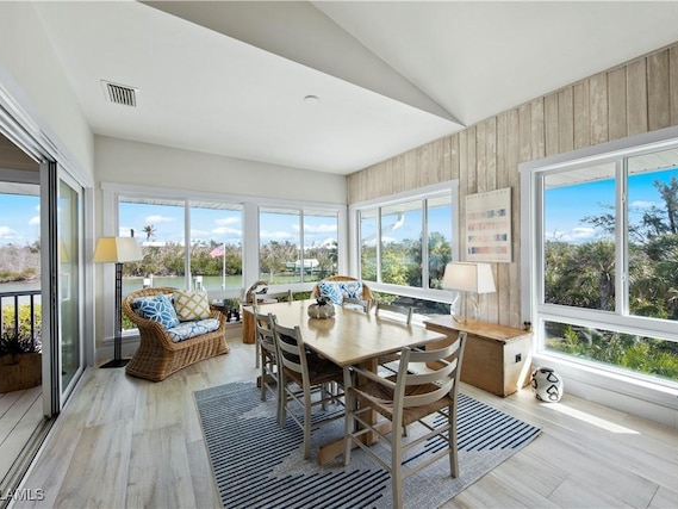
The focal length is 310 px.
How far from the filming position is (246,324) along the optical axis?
4.34m

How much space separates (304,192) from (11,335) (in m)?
3.86

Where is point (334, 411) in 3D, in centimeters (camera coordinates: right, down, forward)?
(-3, 125, 248)

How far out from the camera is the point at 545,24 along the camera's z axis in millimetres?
2224

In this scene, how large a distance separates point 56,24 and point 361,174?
13.3 ft

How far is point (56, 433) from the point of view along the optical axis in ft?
7.25

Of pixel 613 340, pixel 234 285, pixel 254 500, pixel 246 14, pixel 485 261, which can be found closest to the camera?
pixel 254 500

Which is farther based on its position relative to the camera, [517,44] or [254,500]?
[517,44]

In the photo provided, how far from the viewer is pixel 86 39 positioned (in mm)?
2110

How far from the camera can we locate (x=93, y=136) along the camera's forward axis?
374cm

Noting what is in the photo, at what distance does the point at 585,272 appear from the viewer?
280 centimetres

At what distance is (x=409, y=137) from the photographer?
3891 millimetres

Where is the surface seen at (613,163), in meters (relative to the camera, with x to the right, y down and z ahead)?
(2.31, -0.76, 2.58)

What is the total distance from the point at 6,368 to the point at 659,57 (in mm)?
5759

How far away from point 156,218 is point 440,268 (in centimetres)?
389

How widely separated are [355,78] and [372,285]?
3407 millimetres

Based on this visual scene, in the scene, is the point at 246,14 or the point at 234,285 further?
the point at 234,285

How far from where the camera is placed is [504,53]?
2.52 meters

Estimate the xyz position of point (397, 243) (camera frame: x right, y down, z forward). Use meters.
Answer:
(0.94, -0.17, 4.95)

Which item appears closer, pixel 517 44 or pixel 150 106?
pixel 517 44

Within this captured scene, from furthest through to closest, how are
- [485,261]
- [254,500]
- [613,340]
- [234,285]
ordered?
[234,285] > [485,261] > [613,340] > [254,500]

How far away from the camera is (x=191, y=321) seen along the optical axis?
377 centimetres

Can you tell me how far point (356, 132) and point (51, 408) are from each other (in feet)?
12.5
